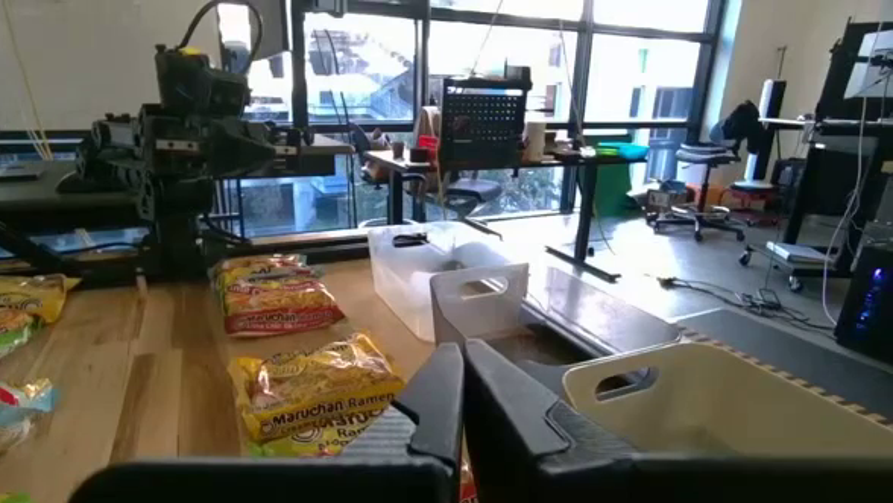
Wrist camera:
For a straight-on approach to the white bin @ (x=713, y=404), shift the end effector 7.9 inches right and 6.0 inches down.
The sideways and vertical offset from the gripper's axis to the yellow packet @ (x=301, y=388) is 4.0 inches left and 6.3 inches down.
The forward distance from the fingertips along the gripper's axis to the yellow packet @ (x=301, y=388) is 9.2 inches.
From the lens, the white bin @ (x=713, y=404) is about 13.9 inches away.
